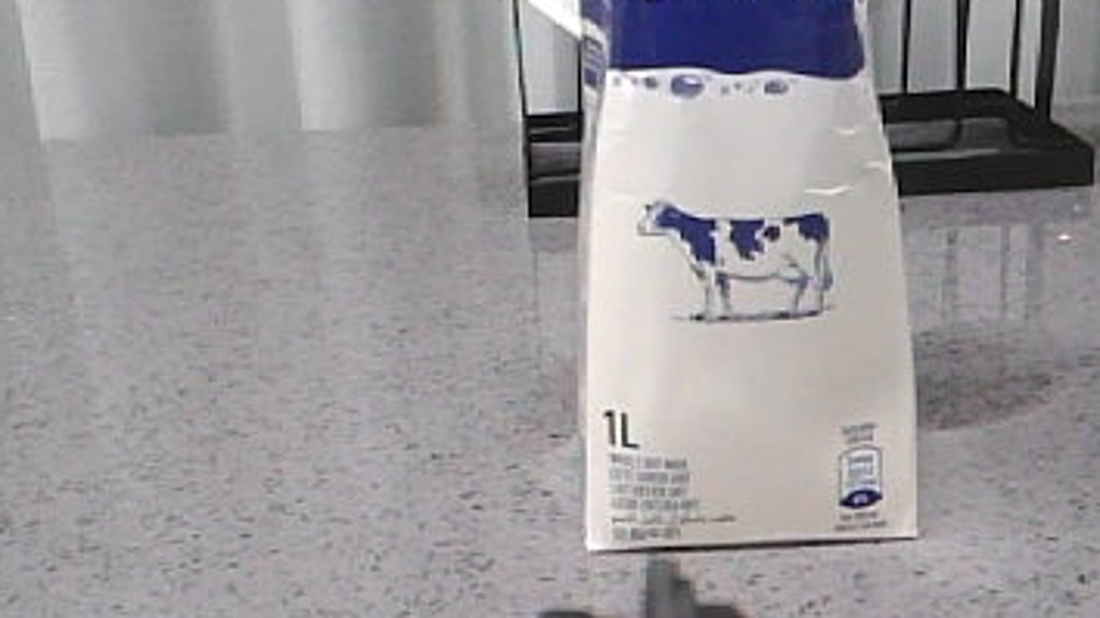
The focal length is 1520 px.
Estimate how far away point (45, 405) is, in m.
0.441
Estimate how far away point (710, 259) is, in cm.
30.4
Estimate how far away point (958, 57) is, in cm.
76.4
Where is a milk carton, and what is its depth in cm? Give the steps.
Location: (744, 287)
Opposite edges: (595, 114), (877, 114)
Size in the image = 877 - 595 = 282 px
True size ≈ 5.5 cm
Distance from the camera = focal length × true size / size in the image = 1520 × 5.5 / 282 = 29.6 cm
